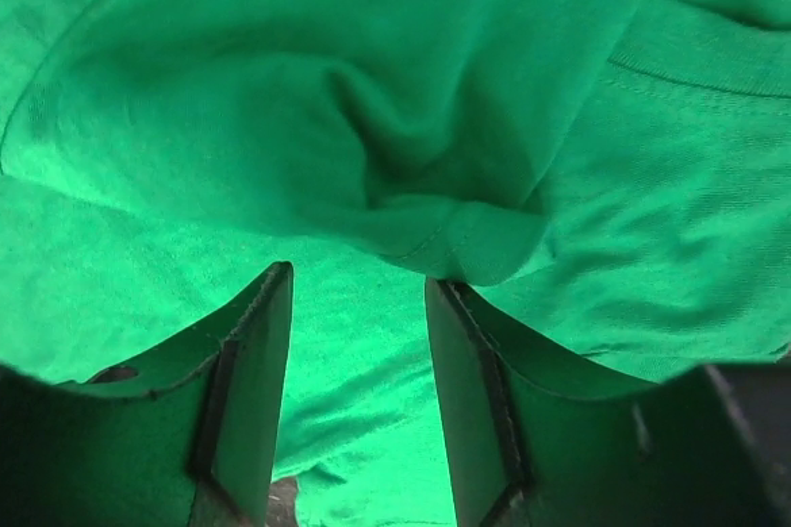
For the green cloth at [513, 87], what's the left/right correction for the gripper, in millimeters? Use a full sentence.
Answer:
The arm's lateral step to align the jaws with the green cloth at [513, 87] is 39 mm to the right.
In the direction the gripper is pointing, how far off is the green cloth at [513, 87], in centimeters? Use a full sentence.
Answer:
The axial distance from the jaws to the green cloth at [513, 87] is 2.6 cm.
